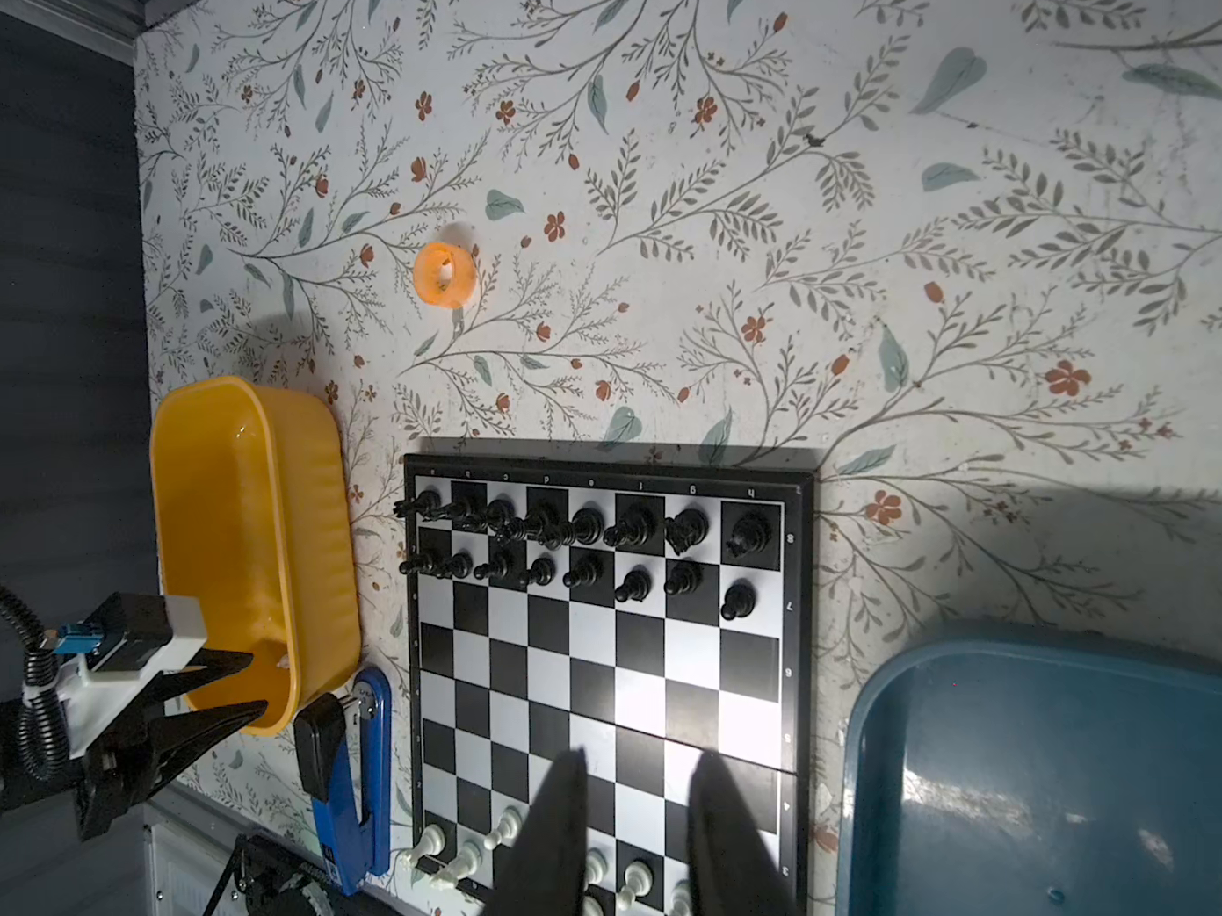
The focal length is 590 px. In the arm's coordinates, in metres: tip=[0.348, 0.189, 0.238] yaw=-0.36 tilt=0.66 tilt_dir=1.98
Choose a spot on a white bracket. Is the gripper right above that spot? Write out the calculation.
White bracket: pixel (184, 634)
Going straight down, the gripper lands at: (850, 551)
Error right in the image ≈ -0.349 m
Error up in the image ≈ -0.052 m
Image right, in the arm's axes = (cos(yaw), sin(yaw)) = (cos(-0.36), sin(-0.36)) = (0.936, -0.352)
Image up, in the arm's axes = (-sin(yaw), cos(yaw)) = (0.352, 0.936)
Move = error right × image right + error up × image up = -0.349 × (0.936, -0.352) + (-0.052) × (0.352, 0.936) = (-0.345, 0.074) m
Target = tip + move = (0.348, 0.189) + (-0.345, 0.074) = (0.003, 0.263) m
Distance to move = √((-0.345)² + 0.074²) = 0.353 m
Lined up (within 0.02 m)? 0.353 ≥ 0.02, so no
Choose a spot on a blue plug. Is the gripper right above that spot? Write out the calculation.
Blue plug: pixel (75, 639)
Going straight down, the gripper lands at: (850, 551)
Error right in the image ≈ -0.361 m
Error up in the image ≈ -0.045 m
Image right, in the arm's axes = (cos(yaw), sin(yaw)) = (cos(-0.36), sin(-0.36)) = (0.936, -0.352)
Image up, in the arm's axes = (-sin(yaw), cos(yaw)) = (0.352, 0.936)
Move = error right × image right + error up × image up = -0.361 × (0.936, -0.352) + (-0.045) × (0.352, 0.936) = (-0.354, 0.085) m
Target = tip + move = (0.348, 0.189) + (-0.354, 0.085) = (-0.006, 0.274) m
Distance to move = √((-0.354)² + 0.085²) = 0.364 m
Lined up (within 0.02 m)? 0.364 ≥ 0.02, so no
